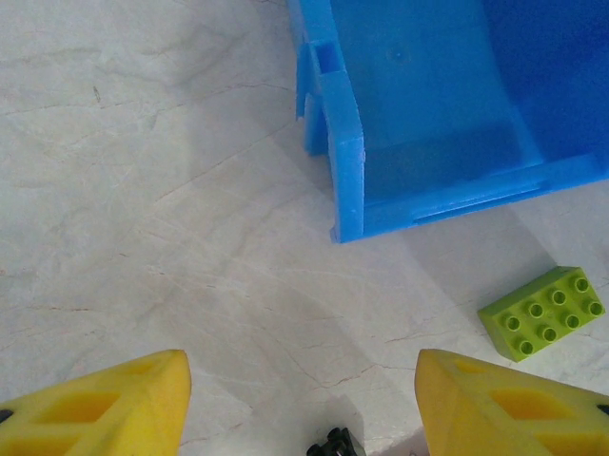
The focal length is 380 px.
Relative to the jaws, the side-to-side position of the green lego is 14.7 centimeters right.
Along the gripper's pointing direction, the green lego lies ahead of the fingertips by 10.9 centimeters.
